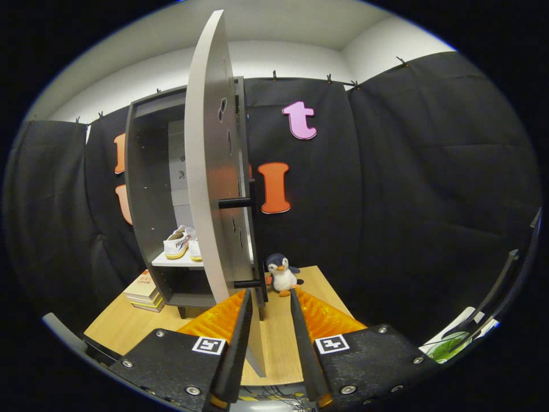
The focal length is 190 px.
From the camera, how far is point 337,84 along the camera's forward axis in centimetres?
90.7

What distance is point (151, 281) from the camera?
61.8cm

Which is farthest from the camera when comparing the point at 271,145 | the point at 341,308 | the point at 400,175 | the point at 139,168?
the point at 271,145

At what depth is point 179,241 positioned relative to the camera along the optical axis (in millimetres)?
521

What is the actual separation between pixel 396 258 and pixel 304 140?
86.2 centimetres

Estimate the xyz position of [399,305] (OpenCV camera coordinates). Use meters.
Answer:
(0.689, 0.605, 0.707)

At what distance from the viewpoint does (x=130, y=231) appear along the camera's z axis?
0.840 meters

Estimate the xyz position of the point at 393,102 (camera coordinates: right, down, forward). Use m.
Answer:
(0.597, -0.605, 0.653)

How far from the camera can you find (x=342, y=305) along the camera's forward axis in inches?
21.85

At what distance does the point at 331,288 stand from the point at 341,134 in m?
0.907

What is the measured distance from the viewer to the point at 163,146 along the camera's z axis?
62.2 cm

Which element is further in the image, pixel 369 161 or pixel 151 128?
pixel 369 161

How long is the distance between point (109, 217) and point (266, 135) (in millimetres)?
1074

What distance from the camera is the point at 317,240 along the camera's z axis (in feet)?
3.305

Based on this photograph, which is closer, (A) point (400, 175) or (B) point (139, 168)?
(B) point (139, 168)

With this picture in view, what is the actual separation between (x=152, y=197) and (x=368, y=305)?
136.1 centimetres

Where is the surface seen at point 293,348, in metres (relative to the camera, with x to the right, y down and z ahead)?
(0.062, 0.482, 0.395)

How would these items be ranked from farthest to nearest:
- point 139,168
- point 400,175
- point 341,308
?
point 400,175, point 341,308, point 139,168

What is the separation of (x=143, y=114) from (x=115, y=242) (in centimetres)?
91.4

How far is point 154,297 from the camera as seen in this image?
545 mm

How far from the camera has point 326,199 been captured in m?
0.980

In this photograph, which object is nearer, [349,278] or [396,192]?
[396,192]

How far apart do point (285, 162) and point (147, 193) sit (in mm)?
664
